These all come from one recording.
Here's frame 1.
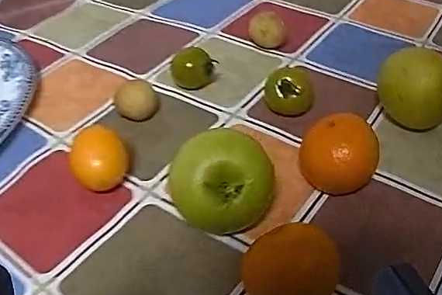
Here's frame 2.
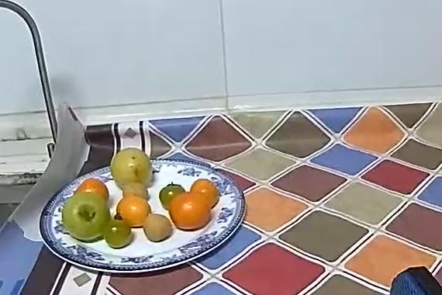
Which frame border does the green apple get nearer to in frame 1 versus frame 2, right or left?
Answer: Right
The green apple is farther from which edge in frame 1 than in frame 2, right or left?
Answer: Left
